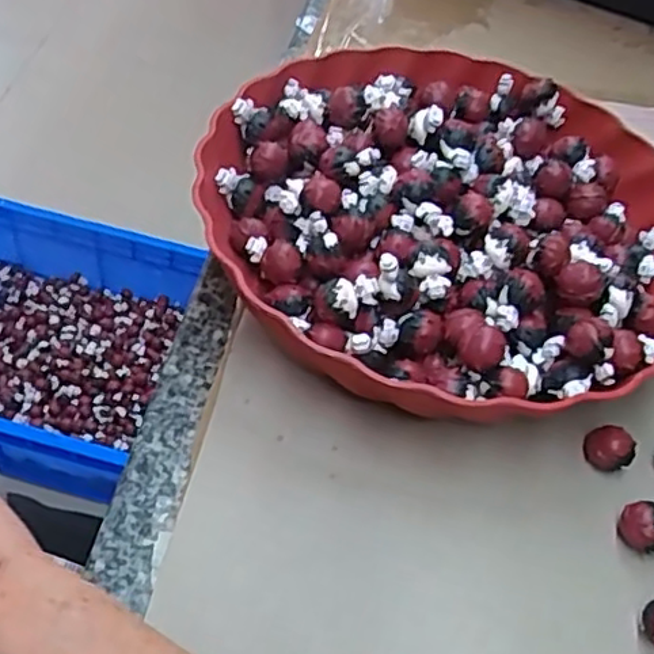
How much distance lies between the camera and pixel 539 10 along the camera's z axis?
2.061 ft

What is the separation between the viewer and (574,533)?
0.319 meters

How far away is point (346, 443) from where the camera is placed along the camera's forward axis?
0.326 m

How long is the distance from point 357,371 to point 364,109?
0.162 metres

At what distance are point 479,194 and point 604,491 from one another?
0.149 metres

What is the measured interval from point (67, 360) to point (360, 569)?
947 millimetres

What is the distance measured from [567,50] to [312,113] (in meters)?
0.301

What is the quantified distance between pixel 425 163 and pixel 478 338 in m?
0.103

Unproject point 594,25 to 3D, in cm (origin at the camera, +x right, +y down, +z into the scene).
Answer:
(21.4, -24.1, 63.7)

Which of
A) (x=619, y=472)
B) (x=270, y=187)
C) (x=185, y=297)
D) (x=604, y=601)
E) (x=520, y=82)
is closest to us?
(x=604, y=601)

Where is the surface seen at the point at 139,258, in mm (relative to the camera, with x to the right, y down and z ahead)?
(-310, -112, 1245)

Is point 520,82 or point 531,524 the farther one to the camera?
point 520,82

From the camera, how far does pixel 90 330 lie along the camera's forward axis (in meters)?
1.195

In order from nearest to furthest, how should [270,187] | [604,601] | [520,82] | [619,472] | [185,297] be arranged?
[604,601] < [619,472] < [270,187] < [520,82] < [185,297]

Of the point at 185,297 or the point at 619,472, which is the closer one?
the point at 619,472

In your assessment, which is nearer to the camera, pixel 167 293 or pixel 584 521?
pixel 584 521

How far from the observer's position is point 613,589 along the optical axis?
0.305 meters

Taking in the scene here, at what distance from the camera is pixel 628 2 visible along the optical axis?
62.7 centimetres

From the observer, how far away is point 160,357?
1174mm

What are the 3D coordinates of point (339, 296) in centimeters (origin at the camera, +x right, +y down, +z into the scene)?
(0.5, -1.3, 33.5)

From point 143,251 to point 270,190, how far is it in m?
0.890

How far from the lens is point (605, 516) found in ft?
1.067

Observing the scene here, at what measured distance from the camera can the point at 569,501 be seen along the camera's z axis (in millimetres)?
328
